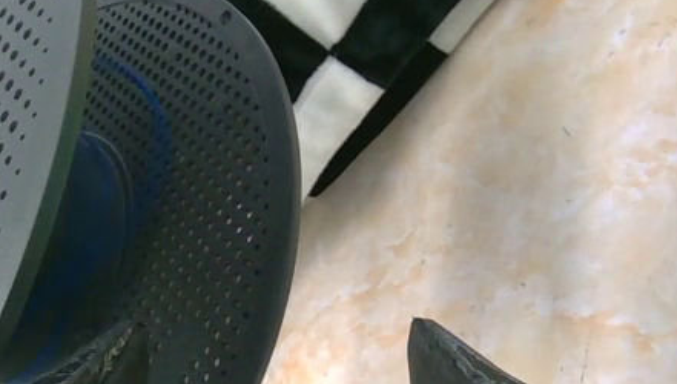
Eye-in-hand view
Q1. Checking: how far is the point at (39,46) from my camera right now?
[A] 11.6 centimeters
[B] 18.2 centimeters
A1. [A]

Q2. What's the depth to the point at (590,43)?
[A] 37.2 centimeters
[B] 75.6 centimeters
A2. [A]

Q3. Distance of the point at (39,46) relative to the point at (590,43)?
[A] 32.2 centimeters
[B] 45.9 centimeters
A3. [A]

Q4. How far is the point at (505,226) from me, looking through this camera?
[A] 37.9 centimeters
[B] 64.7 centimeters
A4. [A]

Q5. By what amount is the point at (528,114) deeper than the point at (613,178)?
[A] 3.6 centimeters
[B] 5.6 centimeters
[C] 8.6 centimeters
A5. [B]

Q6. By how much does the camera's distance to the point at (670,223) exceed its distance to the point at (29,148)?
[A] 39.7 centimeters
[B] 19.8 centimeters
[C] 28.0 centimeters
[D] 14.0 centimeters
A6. [B]

